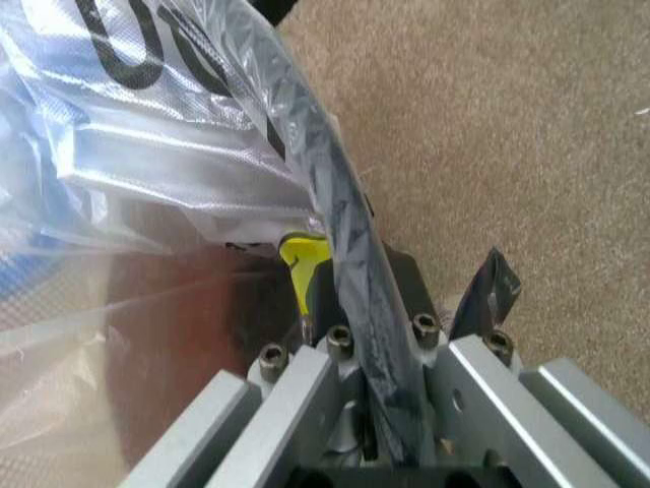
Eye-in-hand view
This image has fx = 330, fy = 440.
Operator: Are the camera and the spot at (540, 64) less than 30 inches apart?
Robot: yes
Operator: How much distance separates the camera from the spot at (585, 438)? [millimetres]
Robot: 64
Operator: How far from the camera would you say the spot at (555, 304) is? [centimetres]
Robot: 28.1
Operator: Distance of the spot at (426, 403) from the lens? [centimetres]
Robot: 8.7
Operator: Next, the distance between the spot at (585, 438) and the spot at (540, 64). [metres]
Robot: 0.319
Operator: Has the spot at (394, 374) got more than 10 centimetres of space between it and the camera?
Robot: no
